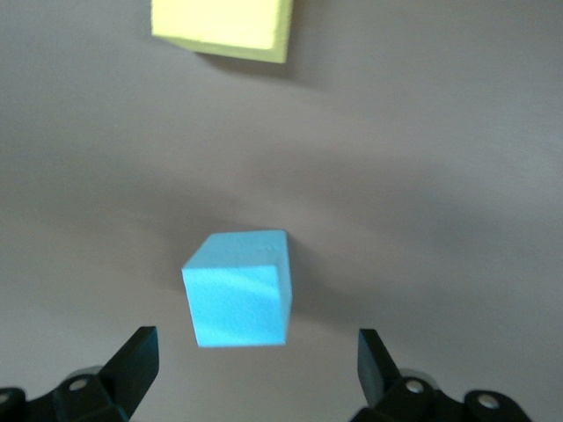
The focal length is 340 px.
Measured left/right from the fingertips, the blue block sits 17 millimetres to the left.
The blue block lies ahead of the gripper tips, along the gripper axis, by 45 millimetres.
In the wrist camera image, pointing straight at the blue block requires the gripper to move up.
